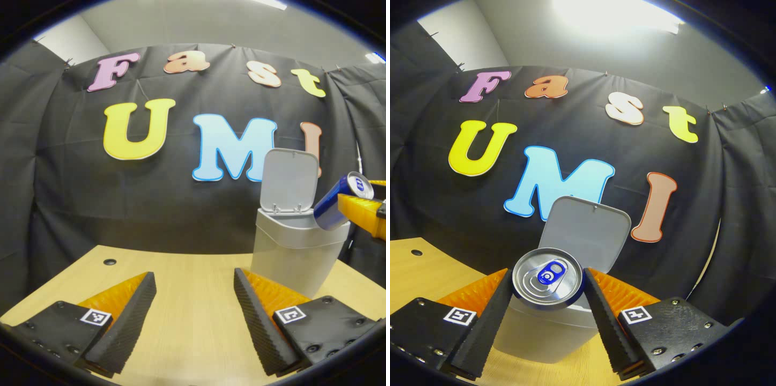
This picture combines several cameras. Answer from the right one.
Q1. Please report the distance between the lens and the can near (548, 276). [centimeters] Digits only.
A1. 12.0

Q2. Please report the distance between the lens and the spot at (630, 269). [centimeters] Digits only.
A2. 59.8

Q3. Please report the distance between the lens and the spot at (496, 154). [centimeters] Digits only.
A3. 60.5

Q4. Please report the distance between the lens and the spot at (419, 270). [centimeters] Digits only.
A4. 33.1

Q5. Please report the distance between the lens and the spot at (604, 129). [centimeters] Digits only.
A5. 66.7

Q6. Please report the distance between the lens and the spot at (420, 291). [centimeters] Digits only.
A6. 23.8

